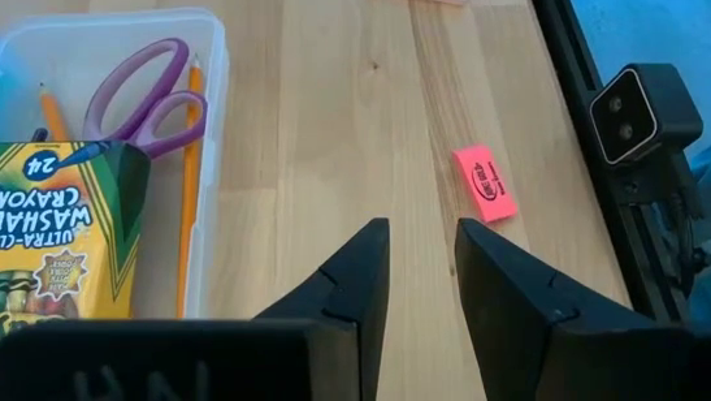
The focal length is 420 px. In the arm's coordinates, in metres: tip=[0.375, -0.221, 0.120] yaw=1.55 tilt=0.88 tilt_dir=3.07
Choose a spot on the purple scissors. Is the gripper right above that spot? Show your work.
Purple scissors: pixel (138, 129)
Where the gripper would land: (390, 327)
Offset right in the picture ≈ -0.145 m
Offset up in the picture ≈ 0.103 m
Picture right, in the arm's axes = (cos(yaw), sin(yaw)) = (cos(1.55), sin(1.55)) = (0.021, 1.000)
Picture up, in the arm's axes = (-sin(yaw), cos(yaw)) = (-1.000, 0.021)
Move = offset right × picture right + offset up × picture up = -0.145 × (0.021, 1.000) + 0.103 × (-1.000, 0.021) = (-0.106, -0.143) m
Goal = tip + move = (0.375, -0.221) + (-0.106, -0.143) = (0.269, -0.364) m
Distance to move = √((-0.106)² + (-0.143)²) = 0.178 m
Lined up (within 0.02 m)? 0.178 ≥ 0.02, so no
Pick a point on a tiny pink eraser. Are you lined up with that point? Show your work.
Tiny pink eraser: pixel (476, 162)
Where the gripper would land: (390, 327)
Offset right in the picture ≈ 0.051 m
Offset up in the picture ≈ 0.091 m
Picture right, in the arm's axes = (cos(yaw), sin(yaw)) = (cos(1.55), sin(1.55)) = (0.021, 1.000)
Picture up, in the arm's axes = (-sin(yaw), cos(yaw)) = (-1.000, 0.021)
Move = offset right × picture right + offset up × picture up = 0.051 × (0.021, 1.000) + 0.091 × (-1.000, 0.021) = (-0.090, 0.053) m
Goal = tip + move = (0.375, -0.221) + (-0.090, 0.053) = (0.285, -0.168) m
Distance to move = √((-0.090)² + 0.053²) = 0.104 m
Lined up (within 0.02 m)? 0.104 ≥ 0.02, so no
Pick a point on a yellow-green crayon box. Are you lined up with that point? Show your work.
Yellow-green crayon box: pixel (55, 193)
Where the gripper would land: (390, 327)
Offset right in the picture ≈ -0.157 m
Offset up in the picture ≈ 0.049 m
Picture right, in the arm's axes = (cos(yaw), sin(yaw)) = (cos(1.55), sin(1.55)) = (0.021, 1.000)
Picture up, in the arm's axes = (-sin(yaw), cos(yaw)) = (-1.000, 0.021)
Move = offset right × picture right + offset up × picture up = -0.157 × (0.021, 1.000) + 0.049 × (-1.000, 0.021) = (-0.052, -0.156) m
Goal = tip + move = (0.375, -0.221) + (-0.052, -0.156) = (0.323, -0.377) m
Distance to move = √((-0.052)² + (-0.156)²) = 0.164 m
Lined up (within 0.02 m)? 0.164 ≥ 0.02, so no
